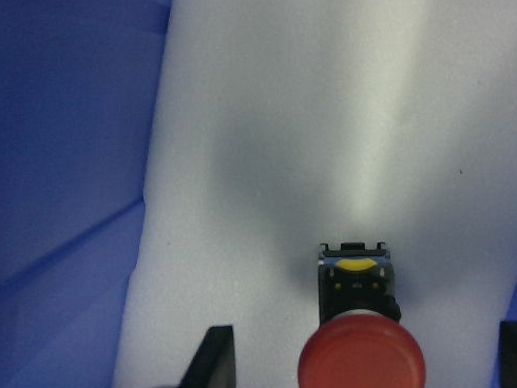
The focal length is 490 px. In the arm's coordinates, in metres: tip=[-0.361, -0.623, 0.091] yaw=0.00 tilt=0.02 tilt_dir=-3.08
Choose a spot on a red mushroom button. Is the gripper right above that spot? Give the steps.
Red mushroom button: at (360, 368)
Going straight down, the gripper lands at: (364, 338)
Gap right in the image ≈ -0.002 m
Gap up in the image ≈ -0.002 m
Image right, in the arm's axes = (cos(yaw), sin(yaw)) = (cos(0.00), sin(0.00)) = (1.000, 0.000)
Image up, in the arm's axes = (-sin(yaw), cos(yaw)) = (0.000, 1.000)
Move = gap right · image right + gap up · image up = -0.002 · (1.000, 0.000) + (-0.002) · (0.000, 1.000) = (-0.002, -0.002) m
Goal = tip + move = (-0.361, -0.623) + (-0.002, -0.002) = (-0.363, -0.625) m
Length of the move = √((-0.002)² + (-0.002)²) = 0.003 m
Lined up (within 0.02 m)? 0.003 < 0.02, so yes
